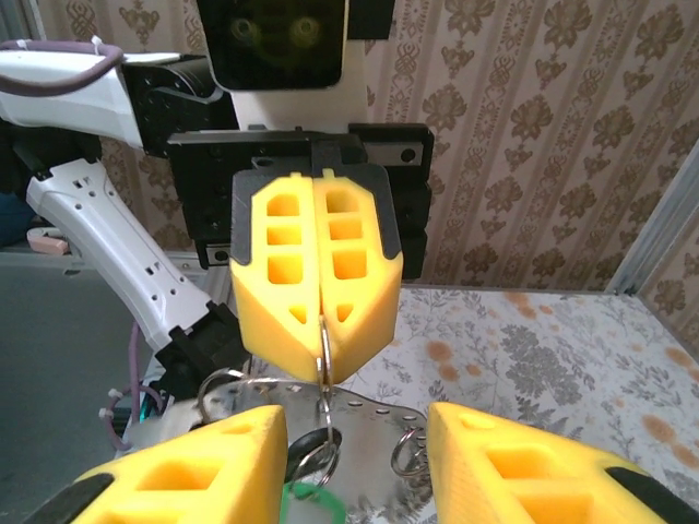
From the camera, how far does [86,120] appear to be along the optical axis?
0.306 m

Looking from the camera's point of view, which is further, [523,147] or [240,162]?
[523,147]

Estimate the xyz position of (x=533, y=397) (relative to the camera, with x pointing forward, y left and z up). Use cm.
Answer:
(58.7, -25.0, -18.9)

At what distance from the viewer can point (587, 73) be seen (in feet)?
2.049

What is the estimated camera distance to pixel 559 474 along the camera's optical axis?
66 mm

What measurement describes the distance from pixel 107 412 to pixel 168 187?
0.352 metres

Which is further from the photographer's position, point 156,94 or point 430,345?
point 430,345

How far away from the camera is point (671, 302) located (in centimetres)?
78.5

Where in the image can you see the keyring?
(323, 373)

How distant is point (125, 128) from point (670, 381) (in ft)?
2.552

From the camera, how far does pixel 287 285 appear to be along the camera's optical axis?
0.120 metres

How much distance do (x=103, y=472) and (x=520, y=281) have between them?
88.3 centimetres

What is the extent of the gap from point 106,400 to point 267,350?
1.601ft

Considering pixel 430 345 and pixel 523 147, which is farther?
pixel 523 147

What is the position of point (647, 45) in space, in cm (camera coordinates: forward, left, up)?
(60.7, -42.4, 31.2)

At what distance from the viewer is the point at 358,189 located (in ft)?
0.463

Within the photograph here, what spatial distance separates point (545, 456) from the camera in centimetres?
7.0

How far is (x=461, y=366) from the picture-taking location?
2.025 feet
